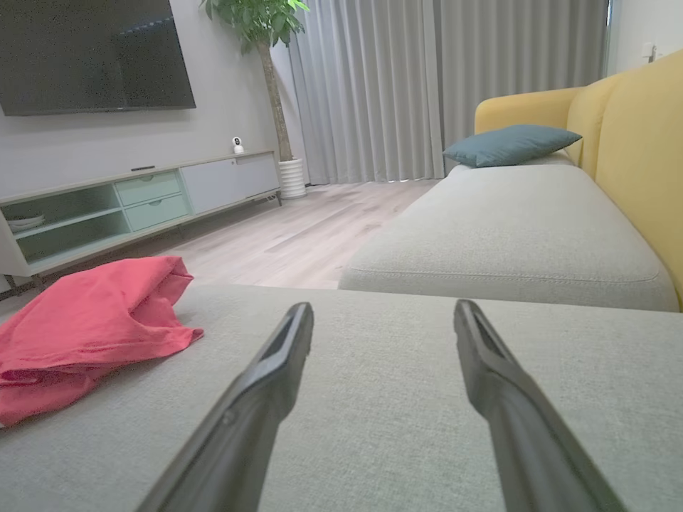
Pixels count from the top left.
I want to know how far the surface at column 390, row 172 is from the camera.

12.9 ft

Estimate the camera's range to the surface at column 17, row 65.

6.3 ft

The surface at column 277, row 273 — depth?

5.5 ft

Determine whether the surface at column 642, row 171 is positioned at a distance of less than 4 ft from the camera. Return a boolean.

true

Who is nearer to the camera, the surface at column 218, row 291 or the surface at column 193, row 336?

the surface at column 193, row 336

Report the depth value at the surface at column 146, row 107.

8.4 ft

